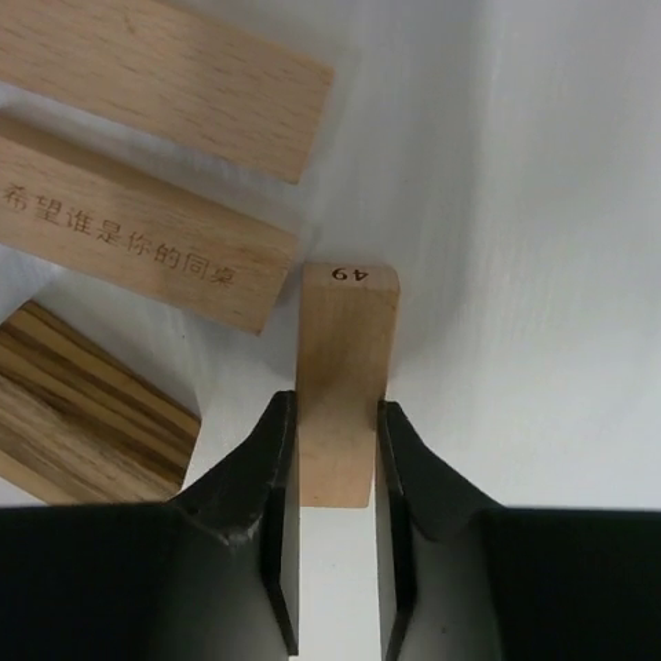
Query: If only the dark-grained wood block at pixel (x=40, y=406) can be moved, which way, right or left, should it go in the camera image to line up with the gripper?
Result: right
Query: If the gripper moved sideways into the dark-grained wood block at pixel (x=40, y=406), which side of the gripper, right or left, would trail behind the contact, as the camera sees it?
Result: right
